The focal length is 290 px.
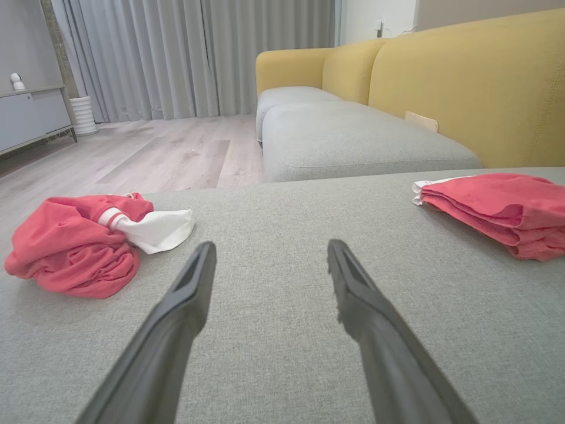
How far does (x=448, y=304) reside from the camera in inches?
9.75

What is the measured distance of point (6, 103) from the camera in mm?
1836

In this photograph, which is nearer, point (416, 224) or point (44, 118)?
point (416, 224)

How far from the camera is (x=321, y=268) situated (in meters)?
0.290

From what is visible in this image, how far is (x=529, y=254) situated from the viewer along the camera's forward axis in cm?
27.8

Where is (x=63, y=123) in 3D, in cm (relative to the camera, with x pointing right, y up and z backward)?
(-197.1, 79.8, -249.0)

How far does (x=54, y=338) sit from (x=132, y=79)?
13.297 ft

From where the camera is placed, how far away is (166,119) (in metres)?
3.673

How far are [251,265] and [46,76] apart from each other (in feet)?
12.093

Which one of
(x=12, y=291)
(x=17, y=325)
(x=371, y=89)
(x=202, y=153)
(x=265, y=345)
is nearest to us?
(x=265, y=345)

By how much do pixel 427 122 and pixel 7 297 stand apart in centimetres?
123.2

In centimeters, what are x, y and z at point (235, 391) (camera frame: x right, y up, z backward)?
(-3.3, -12.5, -19.2)

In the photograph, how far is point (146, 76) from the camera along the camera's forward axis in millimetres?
3493

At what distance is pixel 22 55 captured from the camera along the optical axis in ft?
8.018

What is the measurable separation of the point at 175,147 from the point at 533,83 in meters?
2.235

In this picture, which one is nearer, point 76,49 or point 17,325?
point 17,325

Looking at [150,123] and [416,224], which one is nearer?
[416,224]

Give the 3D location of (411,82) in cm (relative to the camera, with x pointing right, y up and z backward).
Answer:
(52.9, 53.3, -120.9)

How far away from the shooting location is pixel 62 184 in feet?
5.419

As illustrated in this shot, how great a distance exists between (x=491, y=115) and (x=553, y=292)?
711 mm

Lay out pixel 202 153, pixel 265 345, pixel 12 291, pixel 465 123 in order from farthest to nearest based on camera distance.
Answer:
1. pixel 202 153
2. pixel 465 123
3. pixel 12 291
4. pixel 265 345

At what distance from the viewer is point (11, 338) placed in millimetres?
230

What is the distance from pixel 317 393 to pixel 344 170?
1.978 ft
